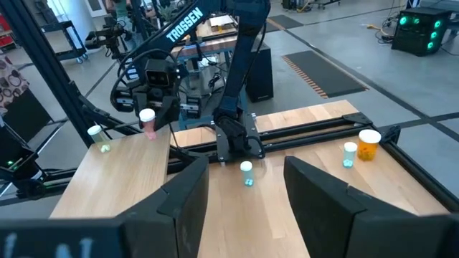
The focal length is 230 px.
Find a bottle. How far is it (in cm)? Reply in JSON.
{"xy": [95, 131], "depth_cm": 49.9}
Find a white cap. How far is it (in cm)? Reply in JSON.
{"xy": [368, 135], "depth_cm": 55.6}
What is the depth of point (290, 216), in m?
0.489
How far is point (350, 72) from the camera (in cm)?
296.0
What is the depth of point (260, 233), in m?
0.467
